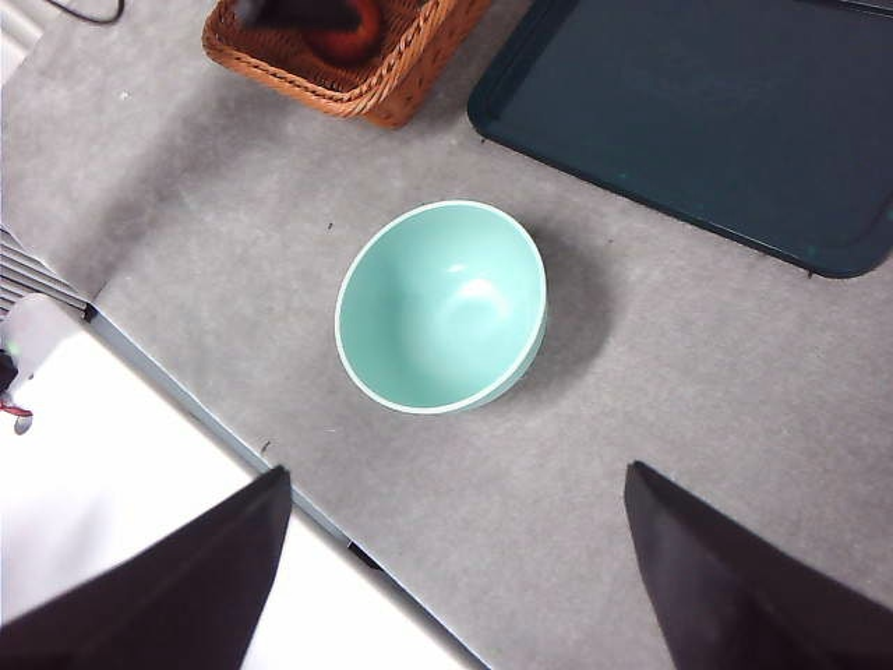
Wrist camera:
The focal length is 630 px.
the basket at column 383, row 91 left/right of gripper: left
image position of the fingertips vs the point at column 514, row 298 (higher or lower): lower
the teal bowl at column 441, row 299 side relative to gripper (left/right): left
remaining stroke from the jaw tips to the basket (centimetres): 31
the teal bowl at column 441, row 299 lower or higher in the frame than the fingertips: higher
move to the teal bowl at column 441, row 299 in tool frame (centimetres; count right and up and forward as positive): -1, -5, 26
